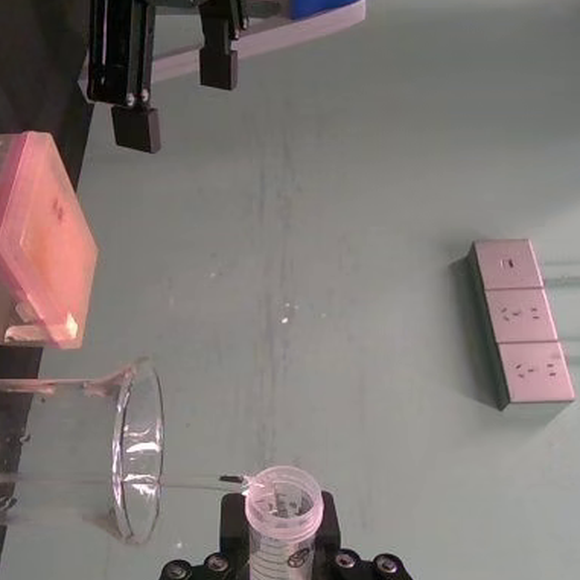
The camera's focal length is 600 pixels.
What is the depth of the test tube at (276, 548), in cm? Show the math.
True size ≈ 1.5 cm
Edges: (250, 548), (312, 548)
Size in pixels = 312 - 250 = 62 px
Depth = focal length * true size / size in pixels = 600 * 1.5 / 62 = 14.5 cm
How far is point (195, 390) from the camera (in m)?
0.835
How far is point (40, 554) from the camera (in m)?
0.737
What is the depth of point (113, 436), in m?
0.128
